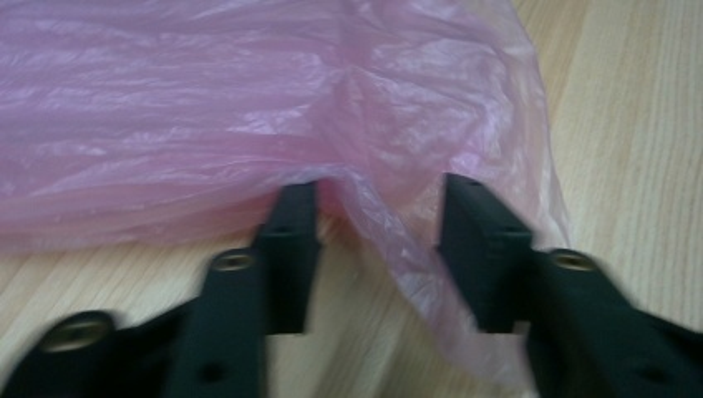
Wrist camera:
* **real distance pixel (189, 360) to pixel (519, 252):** 6.4 cm
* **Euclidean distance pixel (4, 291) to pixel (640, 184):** 26.1 cm
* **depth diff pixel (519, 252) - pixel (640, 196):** -9.2 cm
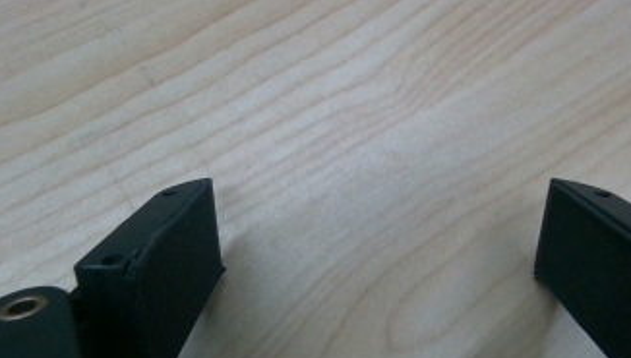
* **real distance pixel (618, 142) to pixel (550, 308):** 5.5 cm
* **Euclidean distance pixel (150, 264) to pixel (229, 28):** 10.0 cm
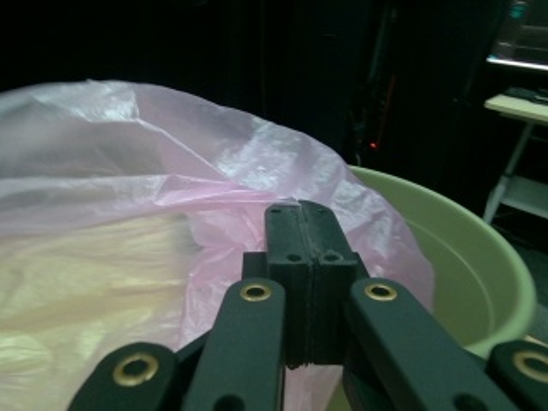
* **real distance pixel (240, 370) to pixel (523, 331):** 17.6 cm
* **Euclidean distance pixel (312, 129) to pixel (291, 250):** 163.5 cm
